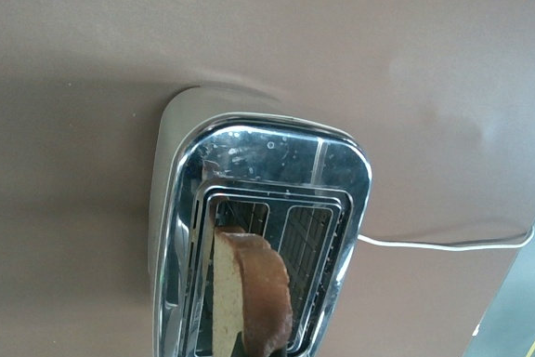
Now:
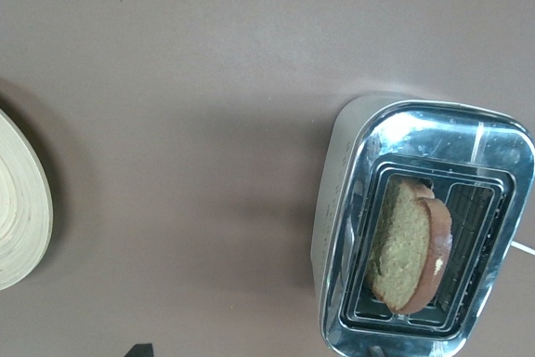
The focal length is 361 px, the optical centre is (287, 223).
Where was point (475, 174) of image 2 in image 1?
[313, 194]
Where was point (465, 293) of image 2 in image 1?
[311, 310]
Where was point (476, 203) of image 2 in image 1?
[316, 219]
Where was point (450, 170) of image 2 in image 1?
[287, 191]
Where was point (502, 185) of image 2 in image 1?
[340, 204]
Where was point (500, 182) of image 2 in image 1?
[338, 201]
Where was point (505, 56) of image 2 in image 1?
[340, 52]
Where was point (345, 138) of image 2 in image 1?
[166, 150]
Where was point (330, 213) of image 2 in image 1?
[155, 241]
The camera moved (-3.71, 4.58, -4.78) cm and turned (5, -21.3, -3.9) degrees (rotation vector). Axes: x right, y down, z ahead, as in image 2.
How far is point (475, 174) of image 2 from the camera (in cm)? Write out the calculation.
In image 1: (313, 194)
Lens distortion: small
Corrected for the turn = (313, 194) rotated by (-5, 21.3, 3.9) degrees = (459, 232)
Parallax in y = 232 − 174 = 58 px
Pixels from centre = 232 − 223 = 9 px
Depth = (focal length × move down − pixels from centre × move ahead) ÷ parallax = (361 × 4.58 − 9 × (-4.78)) ÷ 58 = (1653.38 − (-43.02)) ÷ 58 = 1696.4 ÷ 58 = 29.2 cm
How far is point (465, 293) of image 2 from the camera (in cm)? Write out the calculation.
In image 1: (311, 310)
Lens distortion: small
Corrected for the turn = (311, 310) rotated by (-5, 21.3, 3.9) degrees = (451, 362)
Parallax in y = 362 − 293 = 69 px
Pixels from centre = 362 − 223 = 139 px
Depth = (focal length × move down − pixels from centre × move ahead) ÷ parallax = (361 × 4.58 − 139 × (-4.78)) ÷ 69 = (1653.38 − (-664.42)) ÷ 69 = 2317.8 ÷ 69 = 33.6 cm
